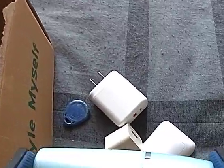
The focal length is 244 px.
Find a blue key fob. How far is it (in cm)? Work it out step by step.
Pixel: (75, 111)
Endpoints: (63, 113), (90, 113)
Span in pixels = 90 − 63 = 27 px
Actual span ≈ 3.0 cm
Depth = focal length × actual span ÷ span in pixels = 244 × 3.0 ÷ 27 = 27.1 cm
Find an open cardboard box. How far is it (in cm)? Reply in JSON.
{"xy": [24, 87], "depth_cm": 19.6}
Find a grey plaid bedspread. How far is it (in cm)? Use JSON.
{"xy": [206, 8], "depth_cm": 31.2}
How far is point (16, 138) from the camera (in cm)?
16.8
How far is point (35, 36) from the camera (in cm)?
23.1
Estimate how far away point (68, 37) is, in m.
0.30
